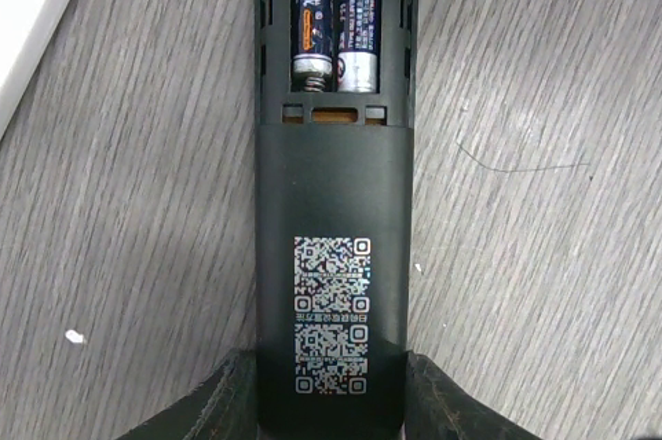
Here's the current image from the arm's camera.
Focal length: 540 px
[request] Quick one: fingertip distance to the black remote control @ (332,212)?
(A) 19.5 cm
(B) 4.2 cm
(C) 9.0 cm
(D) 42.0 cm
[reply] (B)
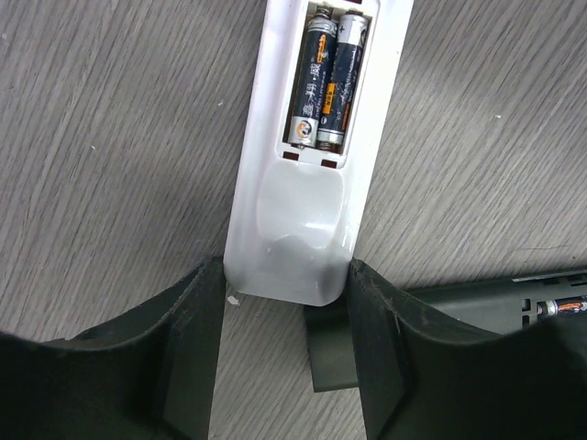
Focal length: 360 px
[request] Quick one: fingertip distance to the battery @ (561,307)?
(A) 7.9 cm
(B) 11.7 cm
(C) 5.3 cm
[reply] (B)
